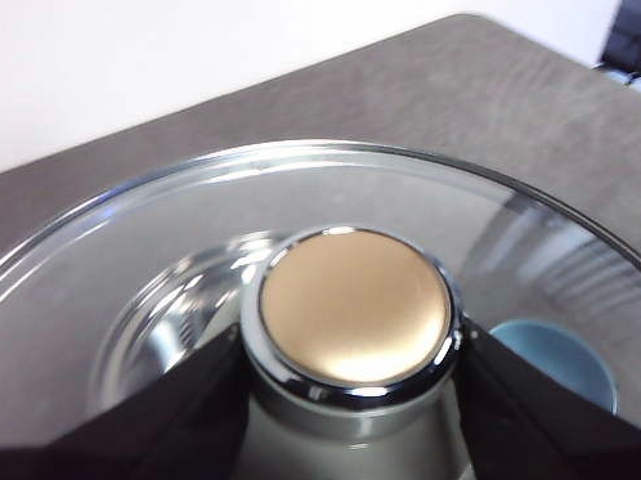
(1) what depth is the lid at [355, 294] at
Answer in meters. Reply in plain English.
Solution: The camera is separated from the lid at [355, 294] by 0.108 m.
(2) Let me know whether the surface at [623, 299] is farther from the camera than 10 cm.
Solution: Yes
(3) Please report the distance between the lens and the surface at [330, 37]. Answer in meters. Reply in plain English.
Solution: The depth of the surface at [330, 37] is 0.951 m.
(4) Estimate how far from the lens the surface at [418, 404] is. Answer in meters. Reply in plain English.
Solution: Seen from the camera, the surface at [418, 404] lies at a depth of 0.101 m.
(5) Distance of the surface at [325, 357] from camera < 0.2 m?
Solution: Yes
